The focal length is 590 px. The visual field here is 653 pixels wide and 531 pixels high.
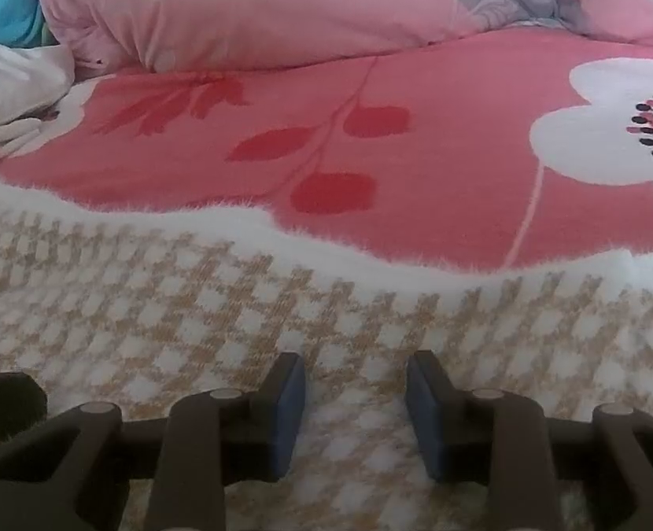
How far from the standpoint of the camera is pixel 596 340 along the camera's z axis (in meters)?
0.13

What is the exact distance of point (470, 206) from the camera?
0.28m

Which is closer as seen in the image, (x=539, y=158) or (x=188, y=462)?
(x=188, y=462)

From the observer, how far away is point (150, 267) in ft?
0.54

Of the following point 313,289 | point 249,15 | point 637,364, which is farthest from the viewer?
point 249,15

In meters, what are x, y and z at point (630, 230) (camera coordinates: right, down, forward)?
(0.140, -0.015, 0.246)

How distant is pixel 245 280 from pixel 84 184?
0.870 ft

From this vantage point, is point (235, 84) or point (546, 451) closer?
point (546, 451)

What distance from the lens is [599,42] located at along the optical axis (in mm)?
429

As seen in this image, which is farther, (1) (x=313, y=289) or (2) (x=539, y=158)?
(2) (x=539, y=158)

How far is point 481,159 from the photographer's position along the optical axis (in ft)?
1.05

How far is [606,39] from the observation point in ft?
1.42

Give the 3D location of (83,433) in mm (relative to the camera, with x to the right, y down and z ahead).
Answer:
(-35, 25, 78)

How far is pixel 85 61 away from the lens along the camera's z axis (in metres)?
0.57

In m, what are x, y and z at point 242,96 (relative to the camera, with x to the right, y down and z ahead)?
(-0.068, -0.135, 0.456)

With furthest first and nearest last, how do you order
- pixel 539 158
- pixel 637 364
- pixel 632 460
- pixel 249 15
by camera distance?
pixel 249 15 > pixel 539 158 > pixel 637 364 > pixel 632 460

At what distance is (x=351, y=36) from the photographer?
452mm

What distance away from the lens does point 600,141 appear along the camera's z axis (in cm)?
31.6

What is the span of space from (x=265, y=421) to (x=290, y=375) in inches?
0.81

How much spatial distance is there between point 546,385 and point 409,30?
395 millimetres

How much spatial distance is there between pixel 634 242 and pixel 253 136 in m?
0.25

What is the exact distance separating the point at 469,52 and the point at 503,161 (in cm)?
17.3

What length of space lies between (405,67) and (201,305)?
0.35m
